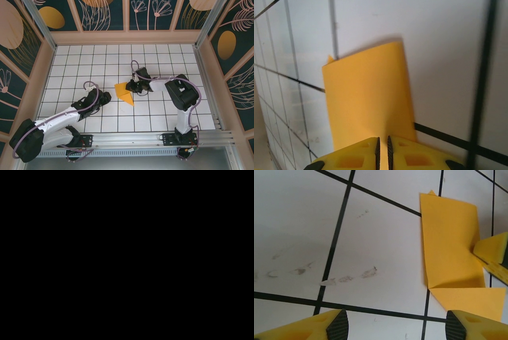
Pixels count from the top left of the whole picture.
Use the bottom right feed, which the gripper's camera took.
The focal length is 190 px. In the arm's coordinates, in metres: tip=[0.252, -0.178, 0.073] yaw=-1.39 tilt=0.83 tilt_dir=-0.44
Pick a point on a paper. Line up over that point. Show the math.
Paper: pixel (450, 242)
Going straight down, the gripper lands at: (350, 305)
Offset right in the image ≈ 0.113 m
Offset up in the image ≈ 0.063 m
Image right, in the arm's axes = (cos(yaw), sin(yaw)) = (cos(-1.39), sin(-1.39)) = (0.180, -0.984)
Image up, in the arm's axes = (-sin(yaw), cos(yaw)) = (0.984, 0.180)
Move = offset right · image right + offset up · image up = 0.113 · (0.180, -0.984) + 0.063 · (0.984, 0.180) = (0.082, -0.100) m
Goal = tip + move = (0.252, -0.178) + (0.082, -0.100) = (0.334, -0.278) m
Distance to move = √(0.082² + (-0.100)²) = 0.129 m
Lined up before the move (within 0.02 m)? 0.129 ≥ 0.02, so no
